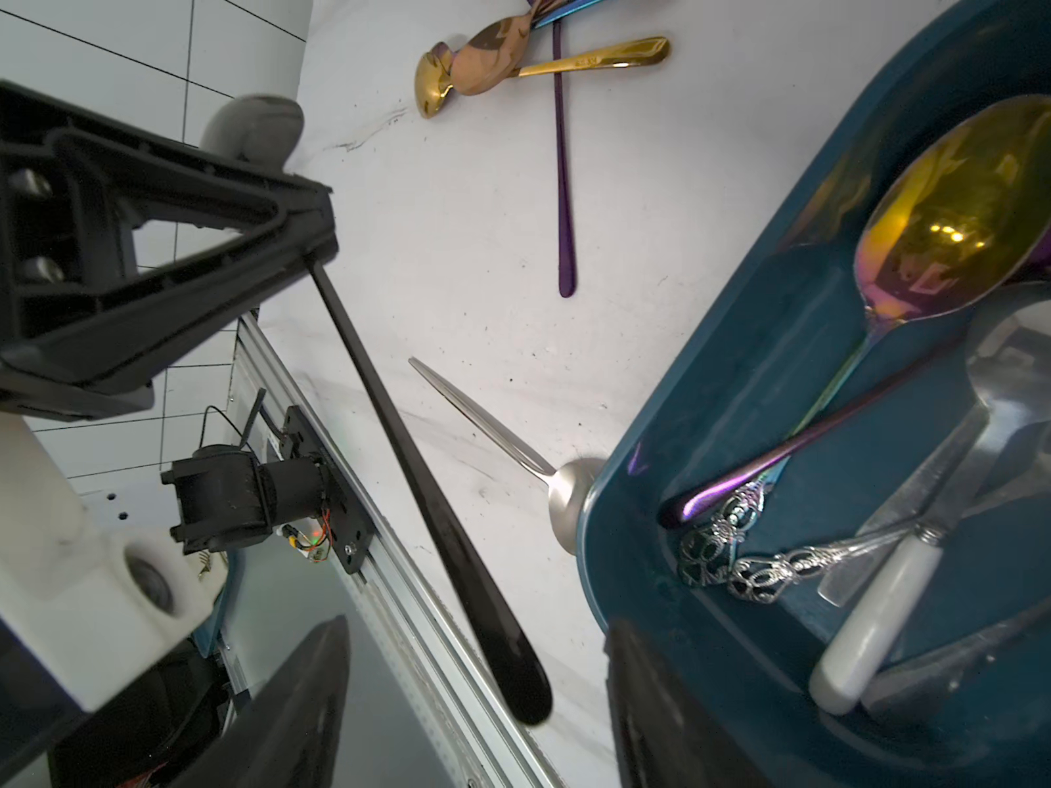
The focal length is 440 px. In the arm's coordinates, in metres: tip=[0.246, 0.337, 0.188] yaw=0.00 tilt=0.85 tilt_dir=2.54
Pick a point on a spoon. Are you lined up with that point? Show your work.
Spoon: at (569, 482)
Going straight down, the gripper lands at: (706, 500)
Error right in the image ≈ -0.081 m
Error up in the image ≈ -0.005 m, after correcting for the viewing angle (in raw pixels, the point is above the landing spot)
Image right, in the arm's axes = (cos(yaw), sin(yaw)) = (cos(0.00), sin(0.00)) = (1.000, 0.000)
Image up, in the arm's axes = (-sin(yaw), cos(yaw)) = (0.000, 1.000)
Move = error right × image right + error up × image up = -0.081 × (1.000, 0.000) + (-0.005) × (0.000, 1.000) = (-0.081, -0.005) m
New position = tip + move = (0.246, 0.337) + (-0.081, -0.005) = (0.165, 0.332) m
Length of the move = √((-0.081)² + (-0.005)²) = 0.081 m
Lined up (within 0.02 m)? 0.081 ≥ 0.02, so no
